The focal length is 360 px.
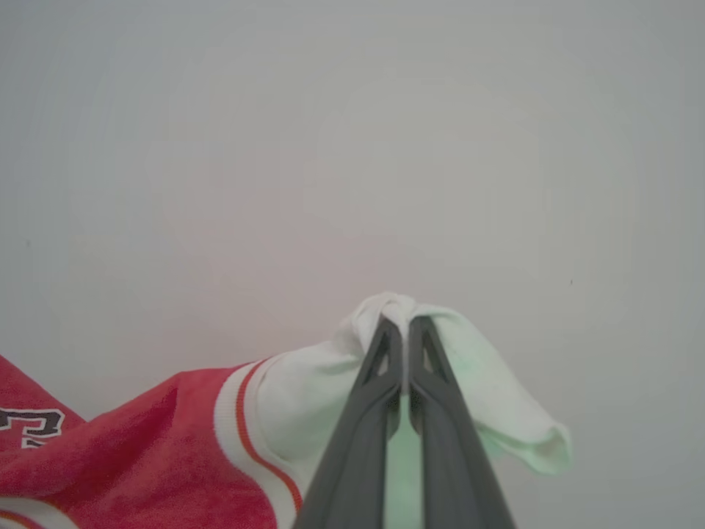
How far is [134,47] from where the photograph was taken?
0.336 m

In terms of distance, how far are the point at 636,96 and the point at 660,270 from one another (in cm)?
12.4

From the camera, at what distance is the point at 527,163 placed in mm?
256

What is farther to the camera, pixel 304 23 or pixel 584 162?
pixel 304 23

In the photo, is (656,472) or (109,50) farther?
(109,50)

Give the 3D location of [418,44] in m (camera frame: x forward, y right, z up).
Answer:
(0.263, 0.047, 0.155)

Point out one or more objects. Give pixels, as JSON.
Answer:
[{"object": "garment", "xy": [170, 441]}]

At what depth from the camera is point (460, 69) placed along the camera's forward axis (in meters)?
0.256

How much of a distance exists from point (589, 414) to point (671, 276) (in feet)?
0.404

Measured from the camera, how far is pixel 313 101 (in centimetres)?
29.1

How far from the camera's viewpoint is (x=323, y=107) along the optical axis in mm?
289

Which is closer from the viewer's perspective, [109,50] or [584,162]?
[584,162]

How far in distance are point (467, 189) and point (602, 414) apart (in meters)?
0.208

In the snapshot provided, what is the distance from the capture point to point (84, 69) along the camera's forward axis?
1.164ft

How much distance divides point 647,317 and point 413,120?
0.231 meters

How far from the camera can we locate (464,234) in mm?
276

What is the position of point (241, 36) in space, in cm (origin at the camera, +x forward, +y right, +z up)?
(30.2, -8.4, 17.5)

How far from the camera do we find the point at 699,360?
0.770 feet
